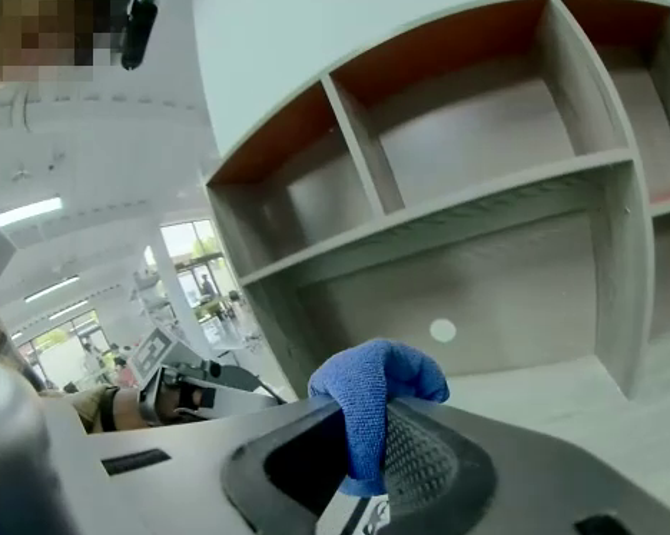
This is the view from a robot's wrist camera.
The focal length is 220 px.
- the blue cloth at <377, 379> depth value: 3.5 inches
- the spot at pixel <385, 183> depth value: 11.4 inches
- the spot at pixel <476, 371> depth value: 13.9 inches
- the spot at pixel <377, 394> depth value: 3.4 inches
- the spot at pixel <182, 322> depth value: 128.4 inches
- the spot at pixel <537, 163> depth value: 9.0 inches
